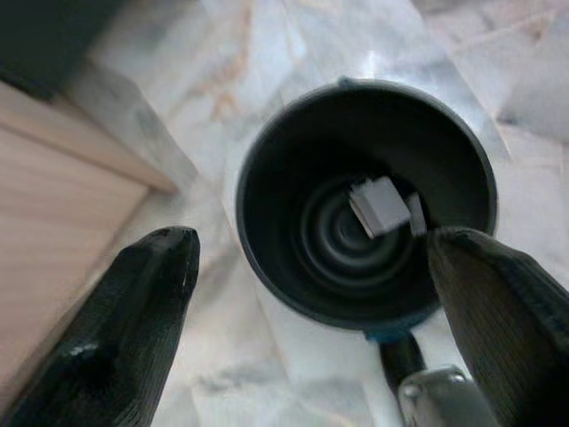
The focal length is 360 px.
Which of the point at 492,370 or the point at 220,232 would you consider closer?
the point at 492,370

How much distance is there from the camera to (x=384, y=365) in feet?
2.002

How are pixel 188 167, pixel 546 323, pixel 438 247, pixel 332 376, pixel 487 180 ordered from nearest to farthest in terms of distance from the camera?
pixel 546 323, pixel 438 247, pixel 487 180, pixel 332 376, pixel 188 167

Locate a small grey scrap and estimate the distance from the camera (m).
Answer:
(380, 205), 0.664 m

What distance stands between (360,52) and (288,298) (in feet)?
1.865

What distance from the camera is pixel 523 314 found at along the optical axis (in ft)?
0.209

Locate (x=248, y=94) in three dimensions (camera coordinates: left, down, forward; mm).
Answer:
(86, -261, 794)

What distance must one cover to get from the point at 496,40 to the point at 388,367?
665 millimetres

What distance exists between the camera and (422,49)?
73.6cm

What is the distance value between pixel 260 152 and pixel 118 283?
0.385 m

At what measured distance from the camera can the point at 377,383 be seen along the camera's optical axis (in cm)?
64.2

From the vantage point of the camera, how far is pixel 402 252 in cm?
64.3

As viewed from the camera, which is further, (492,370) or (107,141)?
(107,141)

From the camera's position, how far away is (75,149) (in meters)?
0.526

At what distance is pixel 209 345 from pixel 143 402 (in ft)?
2.274

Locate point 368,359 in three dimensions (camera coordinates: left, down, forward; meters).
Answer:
(-0.148, 0.269, 0.653)

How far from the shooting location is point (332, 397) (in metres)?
0.652

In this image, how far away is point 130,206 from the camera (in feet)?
2.297
